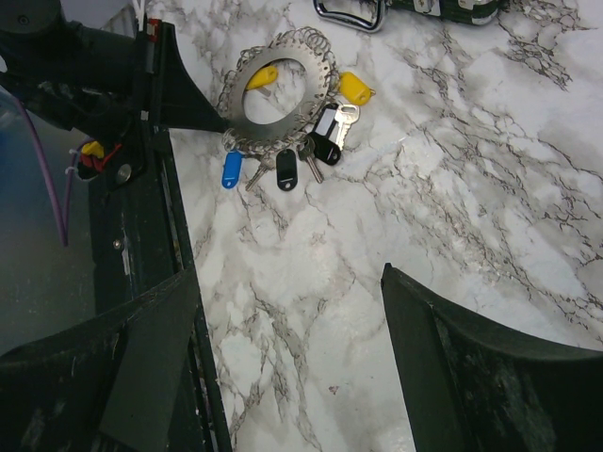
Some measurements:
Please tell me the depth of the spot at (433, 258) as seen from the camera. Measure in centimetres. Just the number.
29.3
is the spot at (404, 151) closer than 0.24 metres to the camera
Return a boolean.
false
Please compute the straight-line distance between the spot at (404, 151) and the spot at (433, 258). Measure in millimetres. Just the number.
103
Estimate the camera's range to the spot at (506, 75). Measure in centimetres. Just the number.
31.3
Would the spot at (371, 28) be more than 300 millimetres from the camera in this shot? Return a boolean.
true
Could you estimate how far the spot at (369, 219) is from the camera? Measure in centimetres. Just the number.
32.8
